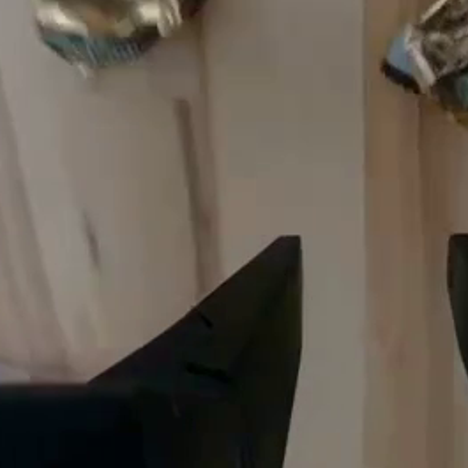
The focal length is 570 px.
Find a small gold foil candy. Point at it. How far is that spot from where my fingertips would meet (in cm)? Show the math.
Where the fingertips would meet: at (369, 262), depth ≈ 11.0 cm
Small gold foil candy: at (113, 6), depth ≈ 13.9 cm
Ahead = object depth − fingertip depth = 13.9 − 11.0 = 2.9 cm
Right of the fingertips ≈ -6.0 cm
Down from the fingertips ≈ -5.7 cm
Distance = √(ahead² + right² + down²) = √(2.9² + (-6.0)² + (-5.7)²) = 8.8 cm
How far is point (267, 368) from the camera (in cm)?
7.3
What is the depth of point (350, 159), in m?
0.15
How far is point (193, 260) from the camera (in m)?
0.18
